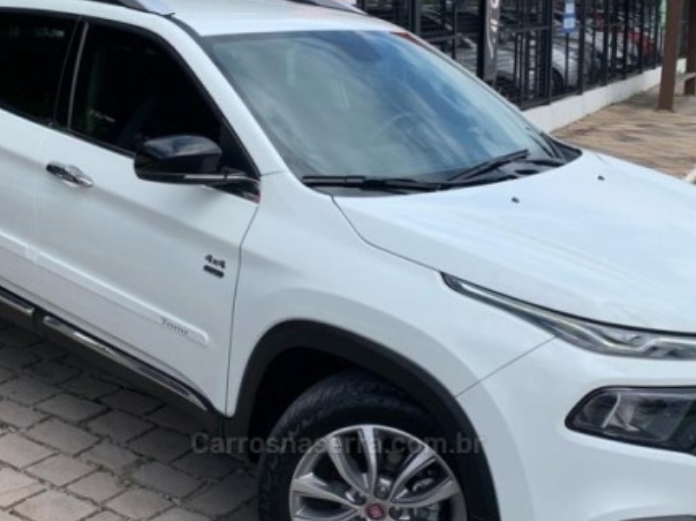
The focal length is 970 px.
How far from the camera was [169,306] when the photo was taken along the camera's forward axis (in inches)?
132

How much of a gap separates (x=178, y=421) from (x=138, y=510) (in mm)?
754

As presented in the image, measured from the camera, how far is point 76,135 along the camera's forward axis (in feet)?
12.3

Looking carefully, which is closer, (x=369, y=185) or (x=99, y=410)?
(x=369, y=185)

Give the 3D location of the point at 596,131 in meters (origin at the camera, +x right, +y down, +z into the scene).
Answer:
(3.78, -1.96, 14.82)

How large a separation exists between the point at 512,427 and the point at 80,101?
7.26ft

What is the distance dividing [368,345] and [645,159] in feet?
32.7

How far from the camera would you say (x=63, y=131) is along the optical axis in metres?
3.81

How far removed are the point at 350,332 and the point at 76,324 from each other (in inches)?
57.0

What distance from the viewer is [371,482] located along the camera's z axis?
9.53ft

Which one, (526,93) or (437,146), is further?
(526,93)

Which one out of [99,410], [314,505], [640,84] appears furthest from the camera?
[640,84]

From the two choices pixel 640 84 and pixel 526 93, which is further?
pixel 640 84

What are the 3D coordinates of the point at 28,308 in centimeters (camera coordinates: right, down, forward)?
(-132, 20, 402)

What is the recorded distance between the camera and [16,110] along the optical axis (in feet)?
13.3

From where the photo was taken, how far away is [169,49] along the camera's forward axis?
352cm

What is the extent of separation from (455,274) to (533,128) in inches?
71.3

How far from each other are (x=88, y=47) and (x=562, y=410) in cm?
241

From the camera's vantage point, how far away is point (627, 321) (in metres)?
2.57

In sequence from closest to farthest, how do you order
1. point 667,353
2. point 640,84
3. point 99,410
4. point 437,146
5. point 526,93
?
point 667,353, point 437,146, point 99,410, point 526,93, point 640,84

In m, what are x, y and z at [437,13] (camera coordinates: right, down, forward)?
(1.00, -2.75, 10.78)

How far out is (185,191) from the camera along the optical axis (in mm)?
3280

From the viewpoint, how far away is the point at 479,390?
259 cm
